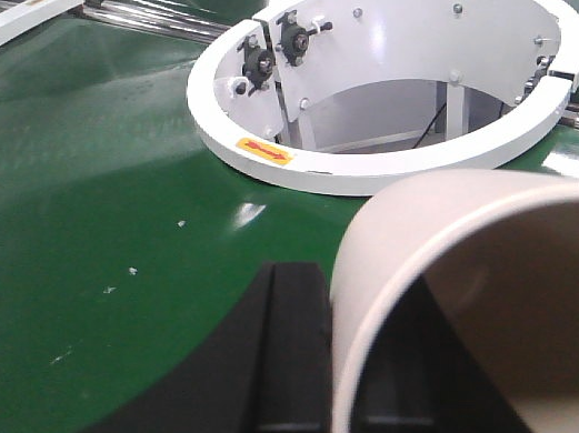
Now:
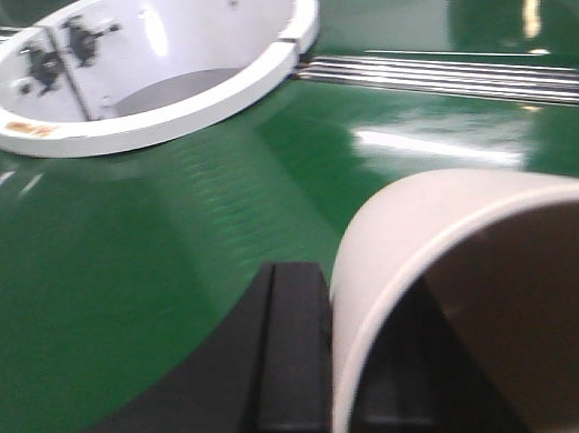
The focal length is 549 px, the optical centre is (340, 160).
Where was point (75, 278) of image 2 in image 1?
hidden
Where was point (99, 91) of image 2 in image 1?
[300, 92]
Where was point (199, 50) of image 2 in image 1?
[407, 57]
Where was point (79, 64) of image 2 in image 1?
[287, 63]
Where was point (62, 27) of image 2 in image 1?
[278, 22]
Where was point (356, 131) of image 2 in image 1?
out of view
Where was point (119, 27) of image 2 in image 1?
[331, 25]
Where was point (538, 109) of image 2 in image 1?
out of view
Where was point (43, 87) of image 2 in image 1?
[253, 86]
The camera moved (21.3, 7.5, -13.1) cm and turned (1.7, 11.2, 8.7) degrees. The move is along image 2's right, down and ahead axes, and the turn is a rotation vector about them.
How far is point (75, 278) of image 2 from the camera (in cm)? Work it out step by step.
Same point in image 1: hidden, so can't triangulate
Depth by eye ≈ 59.0 cm
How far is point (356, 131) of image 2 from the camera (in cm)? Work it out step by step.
Same point in image 1: out of view, so can't triangulate
Depth by eye ≈ 74.8 cm
